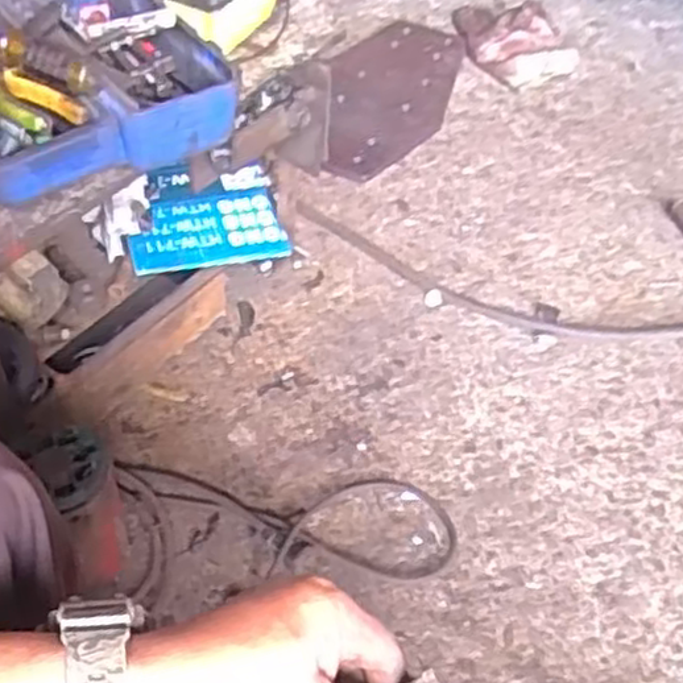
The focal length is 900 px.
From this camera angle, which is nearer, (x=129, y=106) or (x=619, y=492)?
(x=129, y=106)

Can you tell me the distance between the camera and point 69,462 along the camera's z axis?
773 millimetres

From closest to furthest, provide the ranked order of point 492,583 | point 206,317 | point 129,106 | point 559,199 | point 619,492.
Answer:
point 129,106
point 492,583
point 619,492
point 206,317
point 559,199

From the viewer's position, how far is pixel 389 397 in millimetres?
1041

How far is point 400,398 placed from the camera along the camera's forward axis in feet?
3.420

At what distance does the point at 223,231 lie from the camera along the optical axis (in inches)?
41.66

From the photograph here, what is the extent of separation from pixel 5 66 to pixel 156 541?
18.01 inches

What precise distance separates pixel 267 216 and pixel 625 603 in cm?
58.1

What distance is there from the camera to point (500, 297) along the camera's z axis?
117.9 cm

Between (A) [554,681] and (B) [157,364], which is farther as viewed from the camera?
(B) [157,364]

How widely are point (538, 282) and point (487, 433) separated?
268 millimetres

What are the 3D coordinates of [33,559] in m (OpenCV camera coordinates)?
(-0.146, 0.103, 0.406)

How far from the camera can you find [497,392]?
1.063 metres

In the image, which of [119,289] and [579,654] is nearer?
[579,654]

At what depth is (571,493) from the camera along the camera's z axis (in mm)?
967

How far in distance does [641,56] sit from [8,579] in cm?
150.2

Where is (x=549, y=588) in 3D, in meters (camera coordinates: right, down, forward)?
(0.204, 0.244, 0.886)

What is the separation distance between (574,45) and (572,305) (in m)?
0.645

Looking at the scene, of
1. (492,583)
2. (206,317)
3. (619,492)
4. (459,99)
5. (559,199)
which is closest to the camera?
(492,583)

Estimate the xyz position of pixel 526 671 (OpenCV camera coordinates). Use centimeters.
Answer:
(17.1, 30.5, 82.1)

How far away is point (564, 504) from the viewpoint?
957mm

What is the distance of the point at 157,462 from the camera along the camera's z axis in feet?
3.170

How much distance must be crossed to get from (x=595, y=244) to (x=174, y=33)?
0.667 meters
